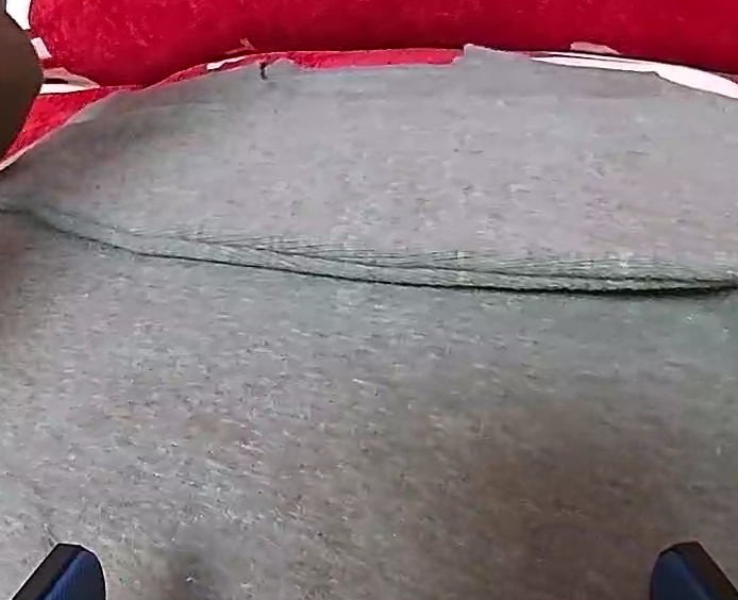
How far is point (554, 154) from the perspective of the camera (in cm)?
23.4

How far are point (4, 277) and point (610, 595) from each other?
25.4 cm

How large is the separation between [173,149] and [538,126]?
0.559 ft

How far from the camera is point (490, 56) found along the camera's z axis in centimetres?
33.2

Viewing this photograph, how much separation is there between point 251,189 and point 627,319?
0.150 m

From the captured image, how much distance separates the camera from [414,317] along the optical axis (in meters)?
0.182

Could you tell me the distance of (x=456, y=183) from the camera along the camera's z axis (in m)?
0.227

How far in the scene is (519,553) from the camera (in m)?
0.122

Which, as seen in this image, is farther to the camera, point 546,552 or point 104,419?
point 104,419

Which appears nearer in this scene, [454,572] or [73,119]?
[454,572]

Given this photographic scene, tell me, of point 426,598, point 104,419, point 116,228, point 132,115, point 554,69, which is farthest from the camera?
point 132,115

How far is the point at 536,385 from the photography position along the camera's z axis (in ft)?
0.510

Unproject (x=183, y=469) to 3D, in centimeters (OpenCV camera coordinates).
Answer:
(-4.6, 4.2, 15.4)

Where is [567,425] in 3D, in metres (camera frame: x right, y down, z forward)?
(0.046, 0.028, 0.145)

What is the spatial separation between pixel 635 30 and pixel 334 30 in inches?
7.72

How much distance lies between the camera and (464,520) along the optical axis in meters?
0.131

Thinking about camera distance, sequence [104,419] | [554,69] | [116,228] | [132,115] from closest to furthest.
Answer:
[104,419]
[116,228]
[554,69]
[132,115]

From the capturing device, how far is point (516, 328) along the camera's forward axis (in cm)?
17.2

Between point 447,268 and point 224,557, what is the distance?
0.099 m

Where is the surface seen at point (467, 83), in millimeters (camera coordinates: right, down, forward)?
(49, -109, 315)

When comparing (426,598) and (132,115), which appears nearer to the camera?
(426,598)

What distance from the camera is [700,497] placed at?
0.401 feet

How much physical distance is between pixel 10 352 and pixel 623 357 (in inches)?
7.78
